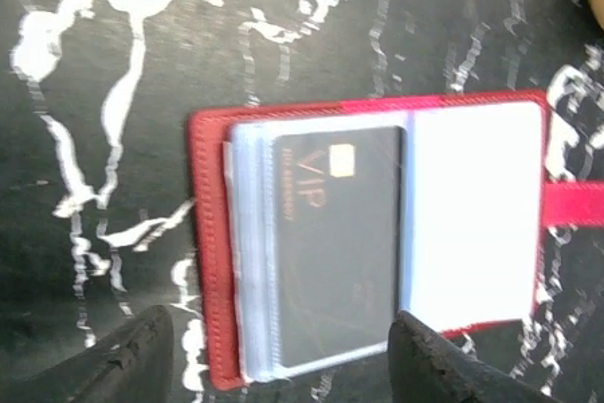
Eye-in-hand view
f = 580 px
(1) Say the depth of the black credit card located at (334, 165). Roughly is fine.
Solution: approximately 20 cm
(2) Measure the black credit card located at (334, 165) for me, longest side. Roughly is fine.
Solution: approximately 8 cm
